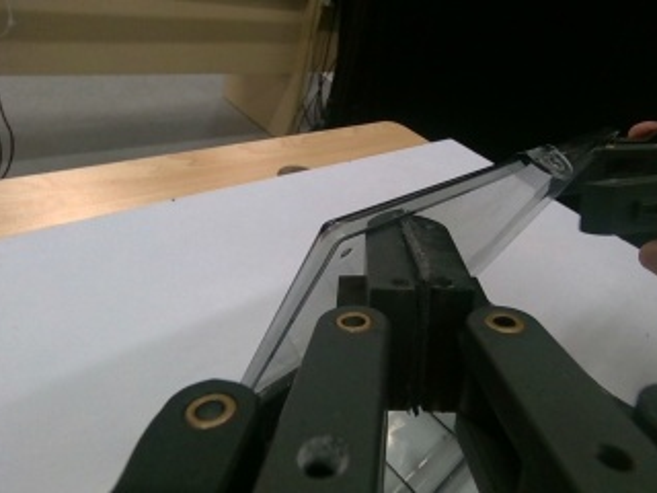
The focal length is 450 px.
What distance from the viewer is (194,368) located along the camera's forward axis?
0.812 feet

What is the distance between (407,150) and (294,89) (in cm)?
141.3

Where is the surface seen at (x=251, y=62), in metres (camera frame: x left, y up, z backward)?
(0.279, 0.675, -1.650)

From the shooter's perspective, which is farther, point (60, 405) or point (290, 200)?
point (290, 200)

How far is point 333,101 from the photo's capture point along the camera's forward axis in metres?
1.550

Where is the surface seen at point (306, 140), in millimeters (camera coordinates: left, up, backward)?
(25, 130, -551)

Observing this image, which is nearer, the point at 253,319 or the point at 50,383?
the point at 50,383

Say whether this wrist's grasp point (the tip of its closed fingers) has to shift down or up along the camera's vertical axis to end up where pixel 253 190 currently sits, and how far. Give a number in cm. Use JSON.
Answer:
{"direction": "up", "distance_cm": 5.2}

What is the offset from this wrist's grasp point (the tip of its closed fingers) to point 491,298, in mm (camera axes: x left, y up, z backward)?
(-115, -40, -240)

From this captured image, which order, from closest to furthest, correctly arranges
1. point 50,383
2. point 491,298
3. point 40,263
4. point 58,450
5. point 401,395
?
point 401,395, point 58,450, point 50,383, point 40,263, point 491,298

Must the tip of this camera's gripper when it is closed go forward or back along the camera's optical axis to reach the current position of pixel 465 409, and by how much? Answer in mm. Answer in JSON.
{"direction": "back", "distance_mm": 34}

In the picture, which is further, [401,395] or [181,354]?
[181,354]

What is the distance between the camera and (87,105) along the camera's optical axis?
1843 mm

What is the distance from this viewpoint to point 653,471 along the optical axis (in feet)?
0.144

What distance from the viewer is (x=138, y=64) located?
55.56 inches

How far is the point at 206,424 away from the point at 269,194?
354mm

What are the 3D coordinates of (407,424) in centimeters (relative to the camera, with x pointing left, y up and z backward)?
(-4.4, -9.9, -24.6)

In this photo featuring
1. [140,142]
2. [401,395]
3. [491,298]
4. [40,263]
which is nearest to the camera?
[401,395]

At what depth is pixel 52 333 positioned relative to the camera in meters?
0.247

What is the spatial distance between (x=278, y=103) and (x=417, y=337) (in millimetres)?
1971

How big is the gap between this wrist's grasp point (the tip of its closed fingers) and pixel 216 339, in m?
0.183

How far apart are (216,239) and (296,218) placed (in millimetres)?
73

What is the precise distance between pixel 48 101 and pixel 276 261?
1.898 metres

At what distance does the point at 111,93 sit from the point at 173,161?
180.4 centimetres

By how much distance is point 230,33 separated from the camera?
5.055 feet

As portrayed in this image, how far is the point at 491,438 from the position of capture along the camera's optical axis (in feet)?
0.230

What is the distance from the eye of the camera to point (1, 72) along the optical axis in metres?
1.207
